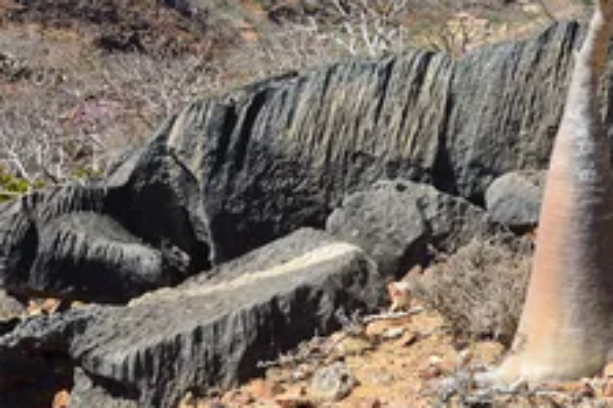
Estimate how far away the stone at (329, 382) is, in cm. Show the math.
Edges: (309, 382), (356, 382)
Physical size ≈ 20.1 cm
Size in the image = 356 − 309 = 47 px
Focal length ≈ 1380 px
Depth = focal length × physical size ÷ size in the image = 1380 × 20.1 ÷ 47 = 590.2 cm
